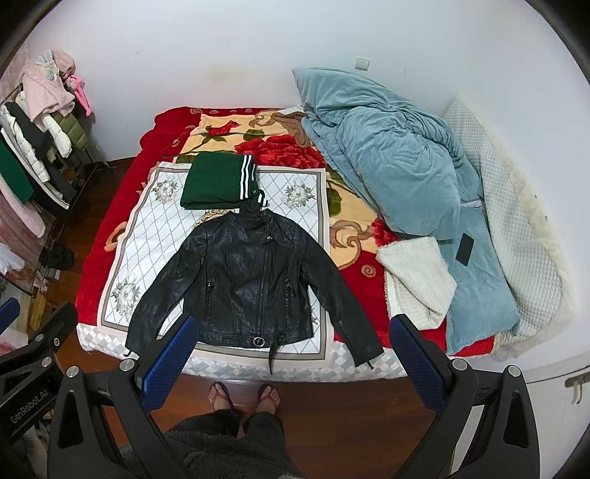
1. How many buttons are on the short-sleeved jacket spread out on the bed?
The jacket spread out on the bed has long sleeves, not short ones.
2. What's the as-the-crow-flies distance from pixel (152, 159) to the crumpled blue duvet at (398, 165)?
1.151 m.
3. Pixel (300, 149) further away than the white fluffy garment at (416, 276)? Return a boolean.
True
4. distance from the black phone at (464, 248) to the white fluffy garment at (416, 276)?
0.324 m.
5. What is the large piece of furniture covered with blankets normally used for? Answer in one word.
Sleeping
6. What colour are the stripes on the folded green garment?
The stripes on the folded green garment are white.
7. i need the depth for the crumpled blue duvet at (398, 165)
0.705 m.
